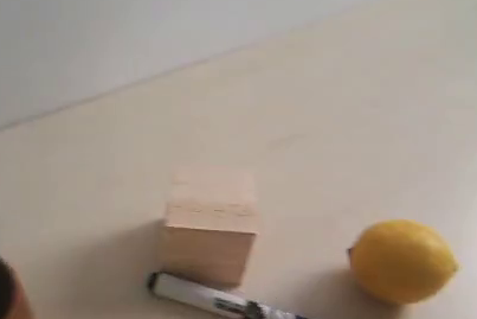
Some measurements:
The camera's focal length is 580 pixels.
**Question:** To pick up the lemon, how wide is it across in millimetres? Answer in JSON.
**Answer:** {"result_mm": 61}

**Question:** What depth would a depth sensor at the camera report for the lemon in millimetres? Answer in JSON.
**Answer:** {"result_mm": 383}

